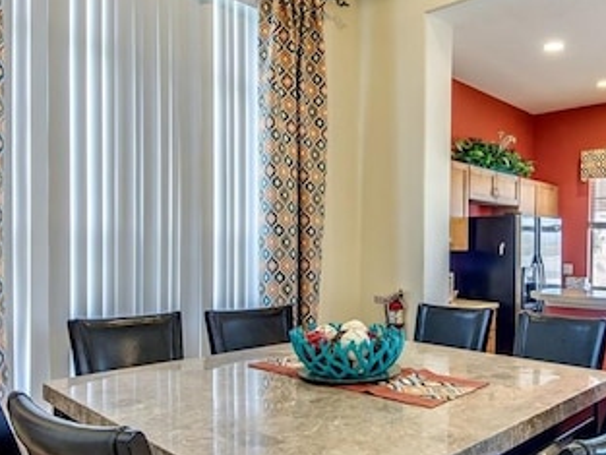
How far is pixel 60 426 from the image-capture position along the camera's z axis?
0.88 metres

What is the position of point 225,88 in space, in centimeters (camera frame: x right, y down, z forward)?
(-39, -76, 320)

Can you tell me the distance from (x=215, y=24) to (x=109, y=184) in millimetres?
1072

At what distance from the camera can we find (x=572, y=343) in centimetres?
183

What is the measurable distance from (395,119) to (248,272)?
1.30 m

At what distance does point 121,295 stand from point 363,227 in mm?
1550

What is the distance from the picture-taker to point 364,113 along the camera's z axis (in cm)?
366

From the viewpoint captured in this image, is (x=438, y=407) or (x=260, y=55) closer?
(x=438, y=407)

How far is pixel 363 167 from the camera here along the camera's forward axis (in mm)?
3673

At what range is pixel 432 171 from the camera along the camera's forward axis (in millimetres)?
3294

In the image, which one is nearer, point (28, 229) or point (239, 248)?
point (28, 229)

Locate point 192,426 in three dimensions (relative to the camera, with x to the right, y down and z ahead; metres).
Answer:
(-0.22, 0.43, 1.22)

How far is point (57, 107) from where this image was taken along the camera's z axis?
2667 mm

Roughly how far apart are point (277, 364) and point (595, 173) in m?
4.93

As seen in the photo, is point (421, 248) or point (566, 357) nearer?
point (566, 357)

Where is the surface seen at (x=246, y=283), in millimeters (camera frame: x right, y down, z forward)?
(-291, 325, 3232)

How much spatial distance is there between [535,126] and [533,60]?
6.40ft

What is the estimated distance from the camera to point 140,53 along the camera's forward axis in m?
2.92

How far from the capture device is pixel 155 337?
2281mm

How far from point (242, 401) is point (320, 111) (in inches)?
88.9

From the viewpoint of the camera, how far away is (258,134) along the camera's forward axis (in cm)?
323

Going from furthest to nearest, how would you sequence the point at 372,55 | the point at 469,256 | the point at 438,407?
1. the point at 469,256
2. the point at 372,55
3. the point at 438,407

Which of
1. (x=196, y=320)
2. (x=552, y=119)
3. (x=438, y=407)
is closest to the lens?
(x=438, y=407)
